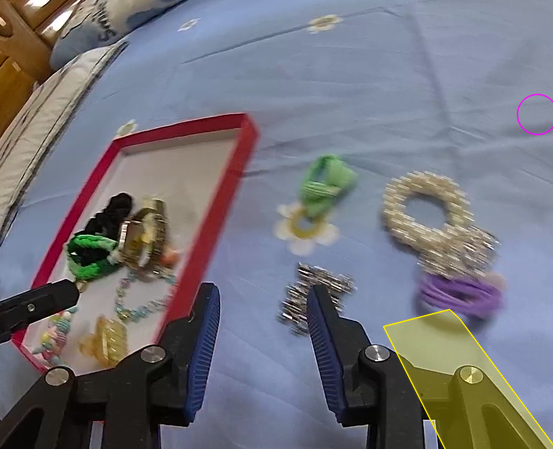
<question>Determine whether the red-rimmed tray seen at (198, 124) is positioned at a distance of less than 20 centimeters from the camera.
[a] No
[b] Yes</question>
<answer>a</answer>
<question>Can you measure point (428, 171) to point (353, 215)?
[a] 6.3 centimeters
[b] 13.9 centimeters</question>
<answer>a</answer>
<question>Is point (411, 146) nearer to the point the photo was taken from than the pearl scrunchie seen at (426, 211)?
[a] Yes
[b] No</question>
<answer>b</answer>
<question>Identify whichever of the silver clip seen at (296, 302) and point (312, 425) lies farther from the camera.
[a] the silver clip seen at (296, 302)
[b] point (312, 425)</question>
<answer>a</answer>
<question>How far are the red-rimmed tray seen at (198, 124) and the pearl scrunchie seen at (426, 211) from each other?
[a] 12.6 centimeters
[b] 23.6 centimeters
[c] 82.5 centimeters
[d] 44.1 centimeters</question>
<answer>b</answer>
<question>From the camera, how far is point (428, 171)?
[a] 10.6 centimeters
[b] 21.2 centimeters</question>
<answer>b</answer>
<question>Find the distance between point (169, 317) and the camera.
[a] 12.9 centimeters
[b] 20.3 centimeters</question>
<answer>b</answer>
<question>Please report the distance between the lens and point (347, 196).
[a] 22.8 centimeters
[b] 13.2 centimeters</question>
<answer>a</answer>
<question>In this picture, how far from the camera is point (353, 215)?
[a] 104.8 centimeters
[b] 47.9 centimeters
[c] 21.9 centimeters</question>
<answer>c</answer>
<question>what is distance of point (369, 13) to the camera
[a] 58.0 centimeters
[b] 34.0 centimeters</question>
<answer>b</answer>
